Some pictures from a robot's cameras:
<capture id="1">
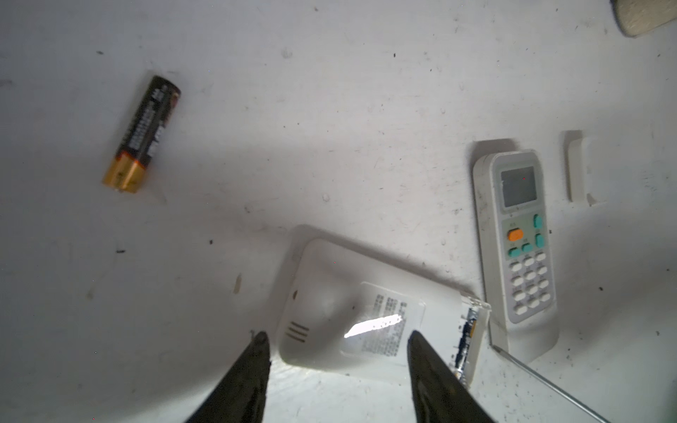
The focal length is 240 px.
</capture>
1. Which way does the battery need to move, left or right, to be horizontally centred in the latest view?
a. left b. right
b. right
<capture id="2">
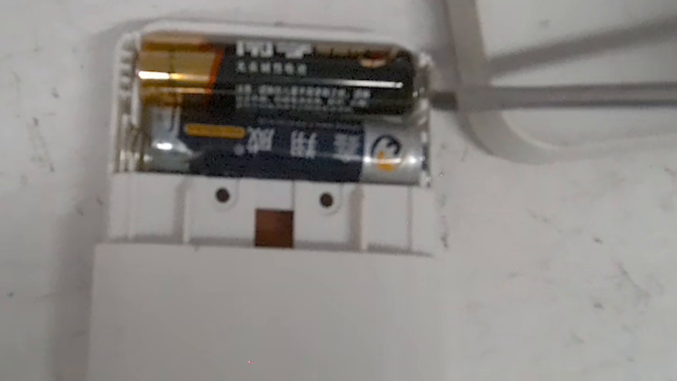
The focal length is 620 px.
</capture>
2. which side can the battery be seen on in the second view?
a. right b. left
b. left
